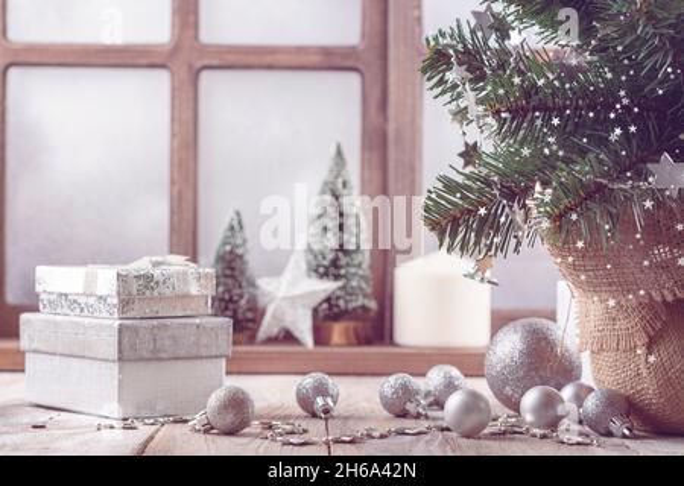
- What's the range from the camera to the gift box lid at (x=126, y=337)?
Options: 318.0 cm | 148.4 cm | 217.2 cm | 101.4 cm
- 101.4 cm
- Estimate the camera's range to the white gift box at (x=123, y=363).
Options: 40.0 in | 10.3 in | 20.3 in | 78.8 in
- 40.0 in
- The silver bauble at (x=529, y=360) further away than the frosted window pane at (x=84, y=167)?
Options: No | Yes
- No
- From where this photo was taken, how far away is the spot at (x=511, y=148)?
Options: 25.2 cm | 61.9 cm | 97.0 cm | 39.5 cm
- 97.0 cm
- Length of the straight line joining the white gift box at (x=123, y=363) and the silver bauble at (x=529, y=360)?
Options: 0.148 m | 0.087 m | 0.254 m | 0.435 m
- 0.254 m
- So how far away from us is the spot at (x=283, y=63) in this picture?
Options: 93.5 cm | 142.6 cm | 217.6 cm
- 142.6 cm
